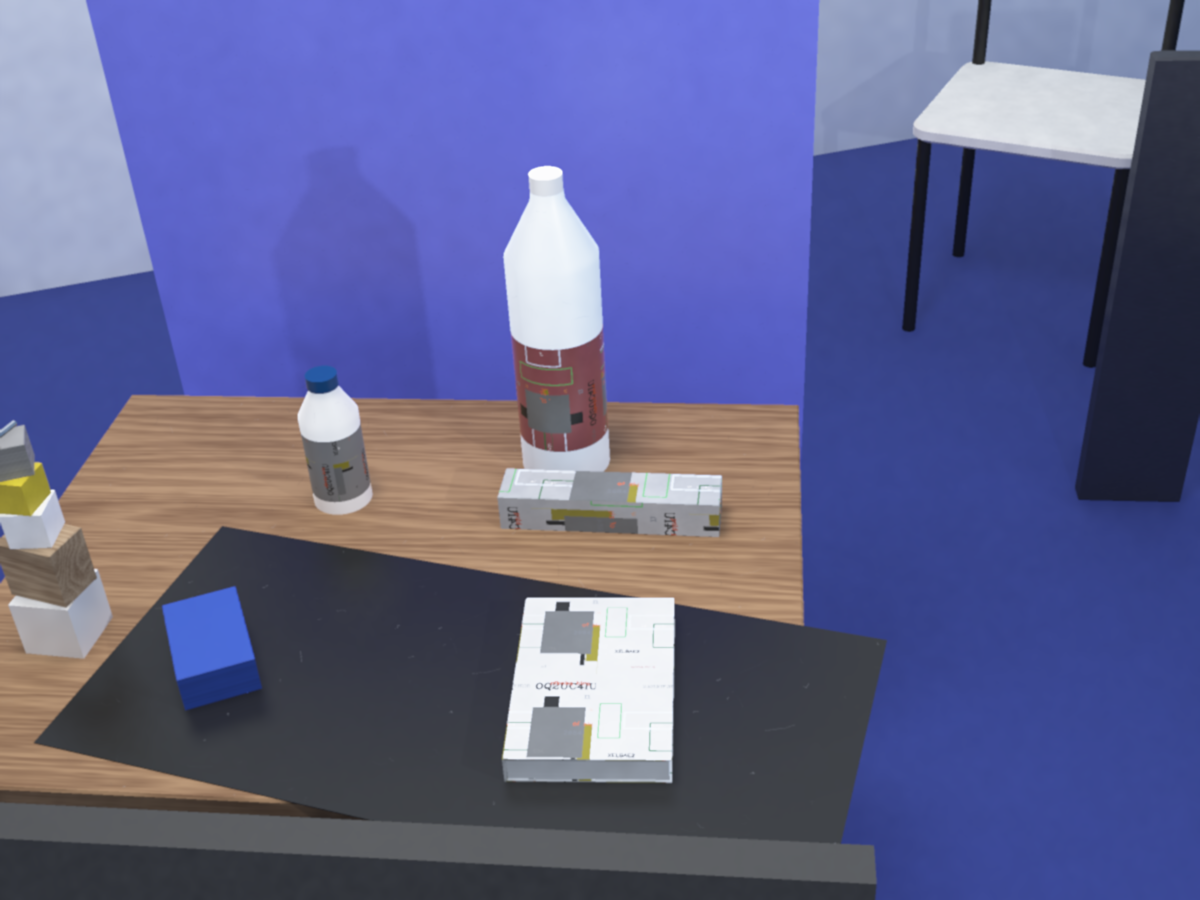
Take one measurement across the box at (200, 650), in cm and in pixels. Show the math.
Actual size ≈ 6.2 cm
Edge pixels: (172, 658), (248, 638)
Size in the image = sqrt((248 - 172)^2 + (658 - 638)^2) = 79 px
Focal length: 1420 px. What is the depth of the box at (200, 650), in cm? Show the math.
Distance = focal length * actual size / size in the image = 1420 * 6.2 / 79 = 111.4 cm
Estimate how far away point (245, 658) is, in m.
1.16
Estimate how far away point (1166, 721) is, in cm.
207.6
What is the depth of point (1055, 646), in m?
2.22
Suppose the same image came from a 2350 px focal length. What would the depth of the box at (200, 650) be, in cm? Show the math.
Distance = focal length * actual size / size in the image = 2350 * 6.2 / 79 = 184.4 cm
